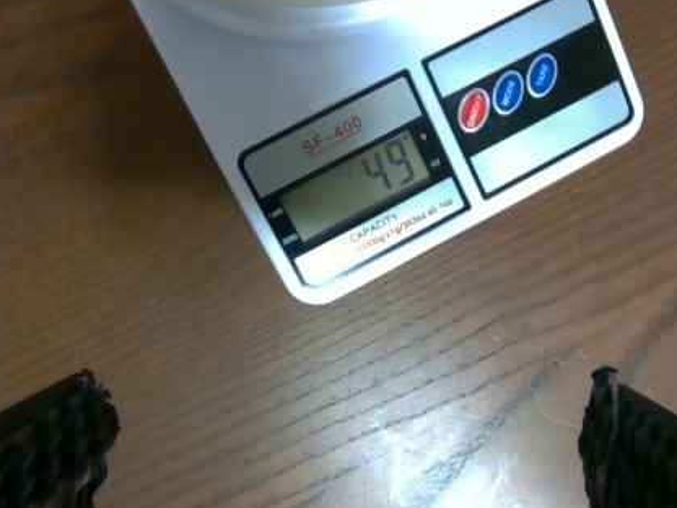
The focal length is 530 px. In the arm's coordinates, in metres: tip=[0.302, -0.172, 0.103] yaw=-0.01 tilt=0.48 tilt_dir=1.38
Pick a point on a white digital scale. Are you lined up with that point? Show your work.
White digital scale: pixel (365, 145)
Spot straight below the gripper: (320, 317)
Error right in the picture ≈ 0.014 m
Error up in the picture ≈ 0.063 m
Picture right, in the arm's axes = (cos(yaw), sin(yaw)) = (cos(-0.01), sin(-0.01)) = (1.000, -0.010)
Picture up, in the arm's axes = (-sin(yaw), cos(yaw)) = (0.010, 1.000)
Move = error right · picture right + error up · picture up = 0.014 · (1.000, -0.010) + 0.063 · (0.010, 1.000) = (0.015, 0.063) m
New position = tip + move = (0.302, -0.172) + (0.015, 0.063) = (0.317, -0.109) m
Length of the move = √(0.015² + 0.063²) = 0.065 m
Lined up (within 0.02 m)? 0.065 ≥ 0.02, so no
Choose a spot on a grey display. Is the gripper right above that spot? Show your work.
Grey display: pixel (357, 194)
Spot straight below the gripper: (320, 317)
Error right in the picture ≈ 0.012 m
Error up in the picture ≈ 0.046 m
Picture right, in the arm's axes = (cos(yaw), sin(yaw)) = (cos(-0.01), sin(-0.01)) = (1.000, -0.010)
Picture up, in the arm's axes = (-sin(yaw), cos(yaw)) = (0.010, 1.000)
Move = error right · picture right + error up · picture up = 0.012 · (1.000, -0.010) + 0.046 · (0.010, 1.000) = (0.012, 0.046) m
New position = tip + move = (0.302, -0.172) + (0.012, 0.046) = (0.314, -0.126) m
Length of the move = √(0.012² + 0.046²) = 0.048 m
Lined up (within 0.02 m)? 0.048 ≥ 0.02, so no
